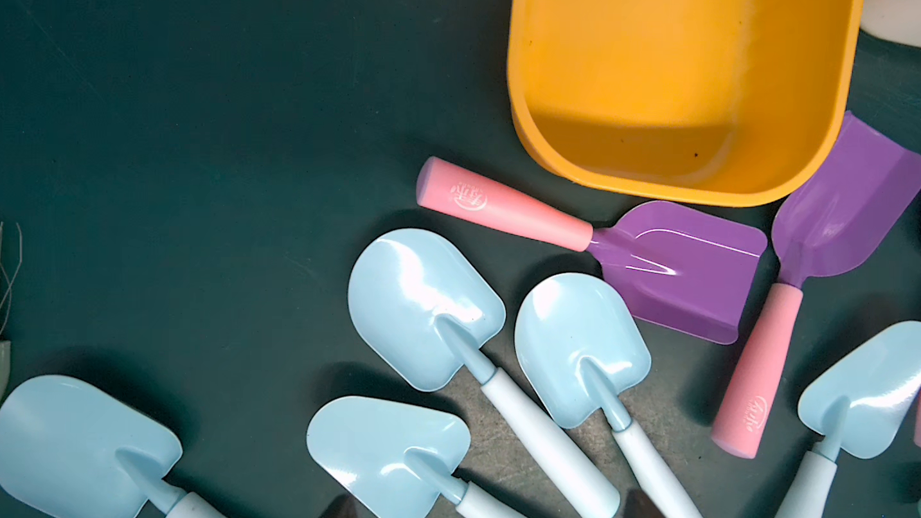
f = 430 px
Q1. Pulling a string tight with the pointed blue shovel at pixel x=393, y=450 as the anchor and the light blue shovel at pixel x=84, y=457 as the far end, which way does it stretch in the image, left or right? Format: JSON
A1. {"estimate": "left"}

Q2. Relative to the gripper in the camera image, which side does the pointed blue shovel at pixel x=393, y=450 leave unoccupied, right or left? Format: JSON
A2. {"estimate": "right"}

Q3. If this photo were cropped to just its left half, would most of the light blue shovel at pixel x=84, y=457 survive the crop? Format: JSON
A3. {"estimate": "yes"}

